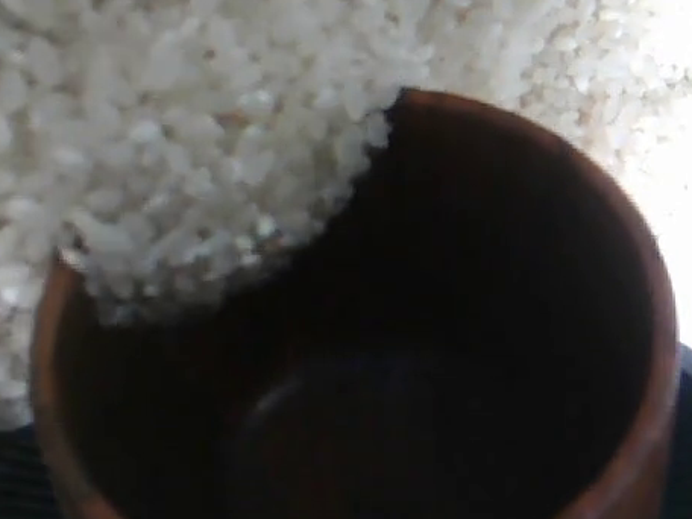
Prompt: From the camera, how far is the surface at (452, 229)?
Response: 11.3 centimetres

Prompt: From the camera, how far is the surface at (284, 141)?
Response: 9.8 centimetres

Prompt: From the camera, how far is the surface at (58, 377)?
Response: 8.6 centimetres

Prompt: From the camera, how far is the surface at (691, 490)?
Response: 9.5 centimetres

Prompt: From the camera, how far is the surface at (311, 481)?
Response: 12.5 centimetres

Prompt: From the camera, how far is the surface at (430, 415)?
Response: 12.9 centimetres

